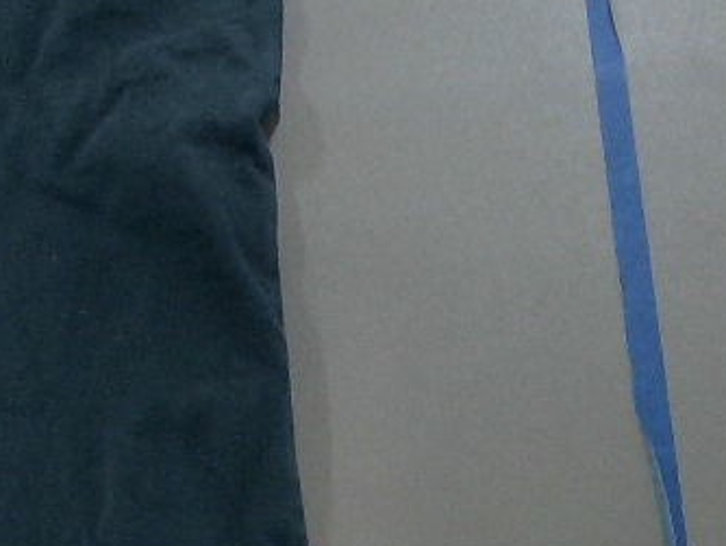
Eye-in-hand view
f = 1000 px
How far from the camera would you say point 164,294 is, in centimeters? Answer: About 32.0 cm from the camera.
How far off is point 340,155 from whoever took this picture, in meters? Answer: The camera is 0.330 m from point 340,155.
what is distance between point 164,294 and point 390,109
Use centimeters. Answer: About 9.5 cm, straight-line.
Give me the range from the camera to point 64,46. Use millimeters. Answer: Its depth is about 360 mm.
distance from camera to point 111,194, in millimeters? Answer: Close to 335 mm.
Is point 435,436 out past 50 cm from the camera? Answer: no
